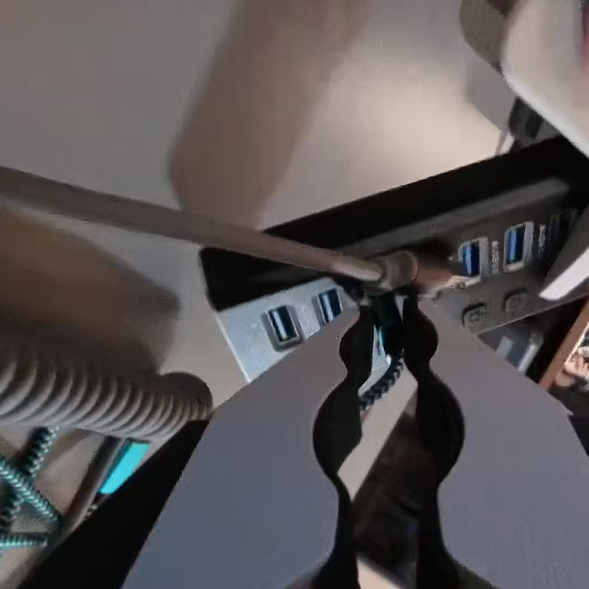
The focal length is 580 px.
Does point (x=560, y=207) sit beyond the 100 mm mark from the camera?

yes

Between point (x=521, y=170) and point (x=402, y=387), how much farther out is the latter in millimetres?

384

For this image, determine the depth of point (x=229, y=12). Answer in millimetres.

136

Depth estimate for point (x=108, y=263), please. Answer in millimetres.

142

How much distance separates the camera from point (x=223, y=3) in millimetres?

134

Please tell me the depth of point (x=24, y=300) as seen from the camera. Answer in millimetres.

128

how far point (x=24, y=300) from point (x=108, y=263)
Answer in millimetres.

20

